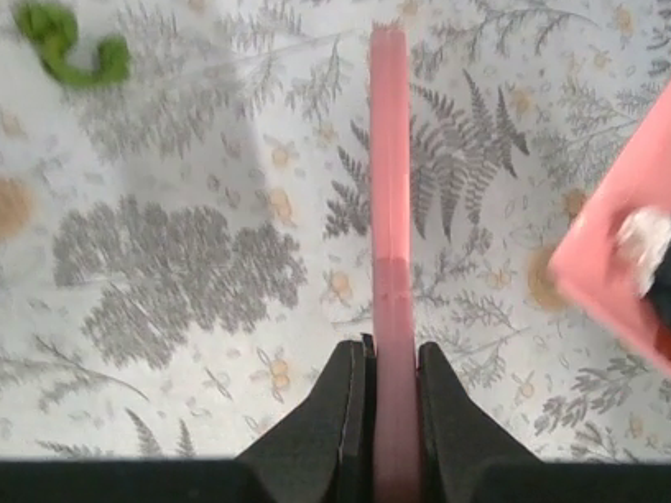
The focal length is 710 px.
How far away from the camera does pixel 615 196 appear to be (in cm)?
26.5

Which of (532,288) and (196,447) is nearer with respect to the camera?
(196,447)

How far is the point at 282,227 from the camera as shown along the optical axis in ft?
1.344

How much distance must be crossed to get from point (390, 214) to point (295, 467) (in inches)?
4.21

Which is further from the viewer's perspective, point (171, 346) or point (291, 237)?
point (291, 237)

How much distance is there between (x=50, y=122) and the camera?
1.223ft

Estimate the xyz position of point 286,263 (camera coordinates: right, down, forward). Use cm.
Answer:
(-2.7, 0.7, 40.9)

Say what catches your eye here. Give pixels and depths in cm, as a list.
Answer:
- flat pink sweeper board (392, 188): 18.0 cm
- green scrap (58, 58): 36.3 cm

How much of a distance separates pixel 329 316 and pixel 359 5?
0.190 meters

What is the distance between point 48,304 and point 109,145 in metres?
0.087

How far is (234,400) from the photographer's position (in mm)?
395

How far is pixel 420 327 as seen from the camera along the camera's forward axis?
17.16 inches

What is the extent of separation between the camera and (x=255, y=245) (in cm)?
40.4

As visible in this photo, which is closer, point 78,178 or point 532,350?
point 78,178

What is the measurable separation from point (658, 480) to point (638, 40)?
0.548 meters

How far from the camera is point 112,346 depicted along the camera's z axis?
376mm

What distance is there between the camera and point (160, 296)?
386mm

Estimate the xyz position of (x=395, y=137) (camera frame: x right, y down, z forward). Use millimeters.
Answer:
(16, -30, 184)
